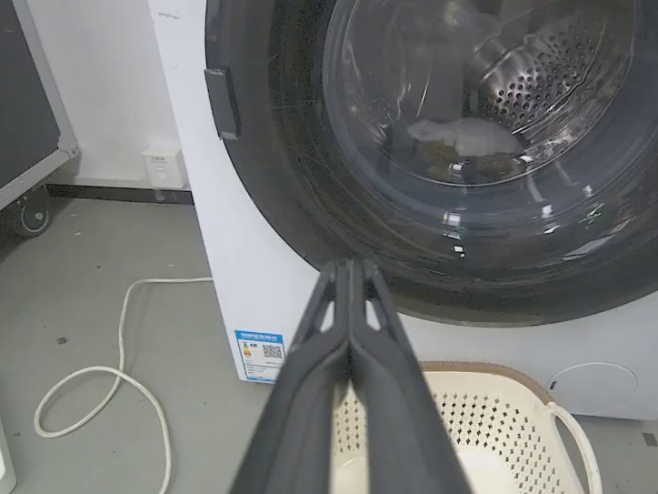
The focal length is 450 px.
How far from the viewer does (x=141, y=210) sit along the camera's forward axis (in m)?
1.219

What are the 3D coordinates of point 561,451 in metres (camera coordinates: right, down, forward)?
(0.247, 0.219, 0.457)

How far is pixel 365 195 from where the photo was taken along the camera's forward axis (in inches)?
18.17

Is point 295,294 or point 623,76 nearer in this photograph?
point 623,76

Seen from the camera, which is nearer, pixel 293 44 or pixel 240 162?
pixel 293 44

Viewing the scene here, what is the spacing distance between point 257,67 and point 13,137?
0.866m

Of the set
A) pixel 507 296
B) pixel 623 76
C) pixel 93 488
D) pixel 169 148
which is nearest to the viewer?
pixel 623 76

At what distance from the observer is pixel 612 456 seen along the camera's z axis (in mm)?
584

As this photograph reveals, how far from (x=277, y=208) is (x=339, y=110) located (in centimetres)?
11.5

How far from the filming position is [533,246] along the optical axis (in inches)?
16.72

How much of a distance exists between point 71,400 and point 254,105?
0.604 meters

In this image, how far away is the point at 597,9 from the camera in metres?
0.348

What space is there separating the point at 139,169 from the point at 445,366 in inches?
38.51

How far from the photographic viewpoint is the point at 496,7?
0.365 metres

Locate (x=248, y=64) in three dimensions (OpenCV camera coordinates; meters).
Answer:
(-0.069, -0.155, 0.381)

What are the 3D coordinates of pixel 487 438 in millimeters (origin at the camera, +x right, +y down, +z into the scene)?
(210, 256, 577)

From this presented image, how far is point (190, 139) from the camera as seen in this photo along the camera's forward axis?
45.9 centimetres

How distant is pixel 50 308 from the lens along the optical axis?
0.917 metres

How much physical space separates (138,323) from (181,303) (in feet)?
0.276

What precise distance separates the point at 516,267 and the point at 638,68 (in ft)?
0.676

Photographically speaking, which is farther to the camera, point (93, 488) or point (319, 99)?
point (93, 488)

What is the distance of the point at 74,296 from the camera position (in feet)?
3.102

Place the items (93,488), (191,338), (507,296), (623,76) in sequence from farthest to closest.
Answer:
1. (191,338)
2. (93,488)
3. (507,296)
4. (623,76)
